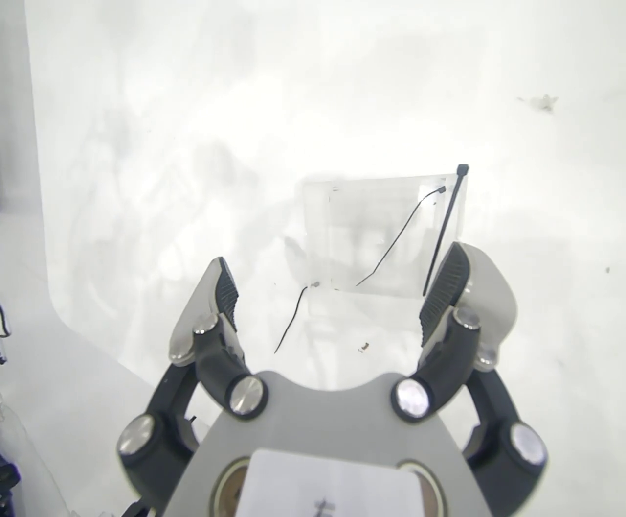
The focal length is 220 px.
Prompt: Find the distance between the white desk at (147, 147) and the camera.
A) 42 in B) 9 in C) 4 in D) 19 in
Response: B) 9 in

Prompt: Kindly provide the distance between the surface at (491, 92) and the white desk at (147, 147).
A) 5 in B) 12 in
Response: B) 12 in

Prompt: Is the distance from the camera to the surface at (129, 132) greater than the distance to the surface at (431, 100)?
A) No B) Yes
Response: B) Yes

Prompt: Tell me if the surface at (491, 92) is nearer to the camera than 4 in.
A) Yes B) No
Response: B) No

